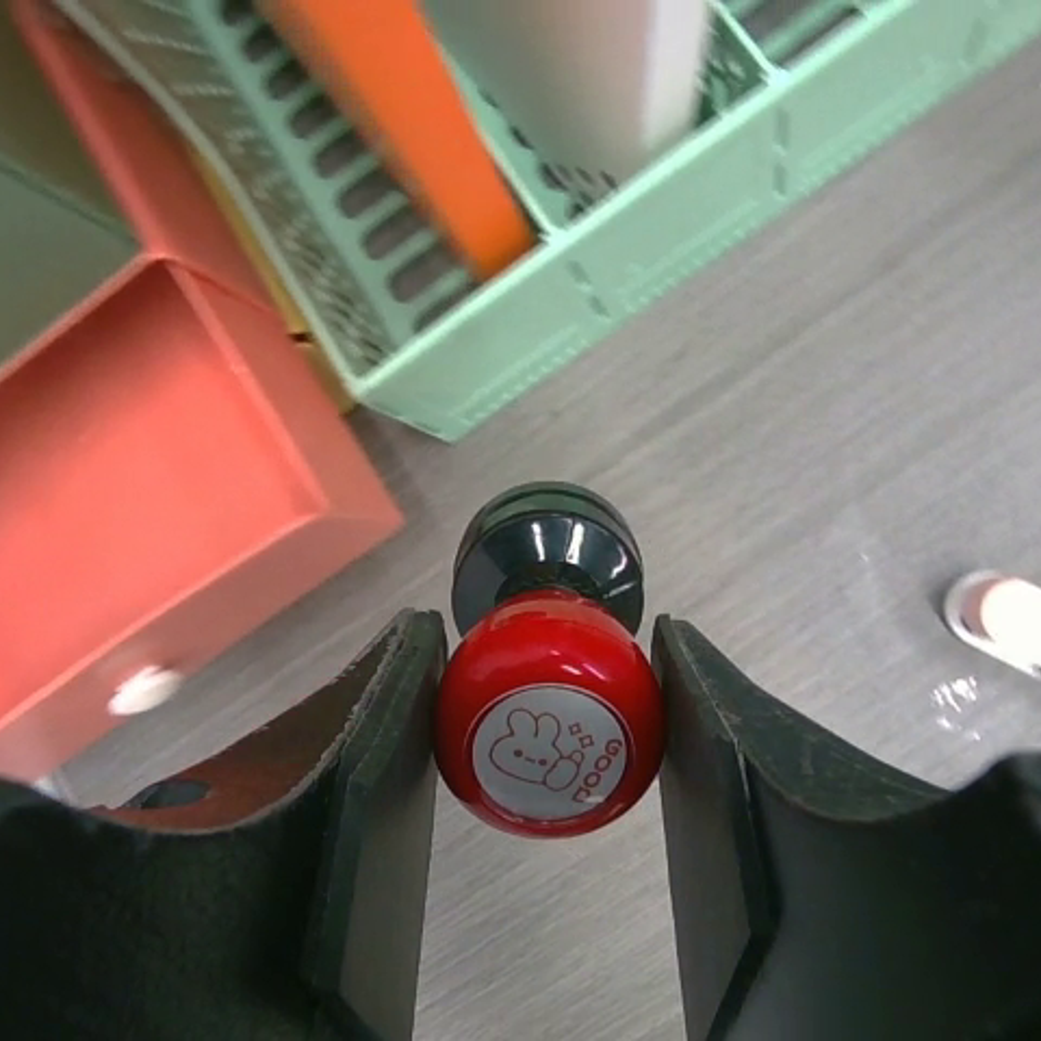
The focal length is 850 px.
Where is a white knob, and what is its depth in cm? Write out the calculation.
Pixel: (152, 684)
Endpoints: (111, 713), (174, 671)
Size in pixels = √((174 − 111)² + (713 − 671)²) = 76 px
Real size ≈ 2.2 cm
Depth = focal length × real size ÷ size in pixels = 850 × 2.2 ÷ 76 = 24.6 cm
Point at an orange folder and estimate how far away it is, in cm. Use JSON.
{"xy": [374, 55], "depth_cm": 17.5}
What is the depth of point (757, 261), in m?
0.335
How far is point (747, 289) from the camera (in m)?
0.335
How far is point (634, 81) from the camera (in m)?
0.240
